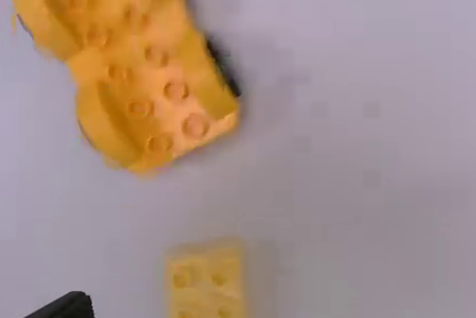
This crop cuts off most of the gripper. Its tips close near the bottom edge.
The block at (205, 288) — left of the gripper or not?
Yes.
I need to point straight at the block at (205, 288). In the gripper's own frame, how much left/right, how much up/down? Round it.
Left by 4cm, down by 5cm.
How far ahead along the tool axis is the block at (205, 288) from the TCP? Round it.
6cm.
